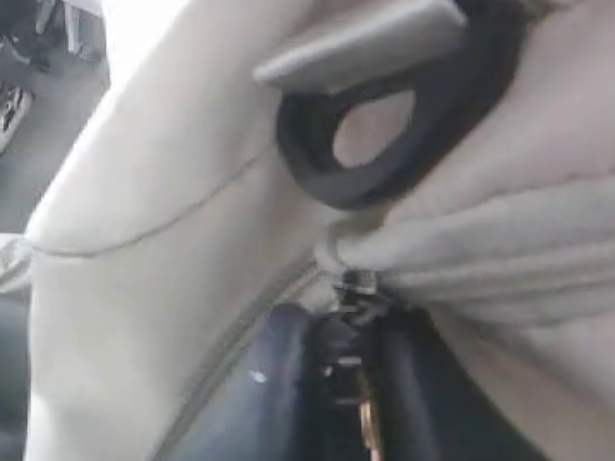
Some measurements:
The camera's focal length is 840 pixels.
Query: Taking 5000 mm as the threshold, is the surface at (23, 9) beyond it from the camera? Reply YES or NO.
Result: NO
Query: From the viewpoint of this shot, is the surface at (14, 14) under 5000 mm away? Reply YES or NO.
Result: YES
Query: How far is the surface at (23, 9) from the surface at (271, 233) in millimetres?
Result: 2450 mm
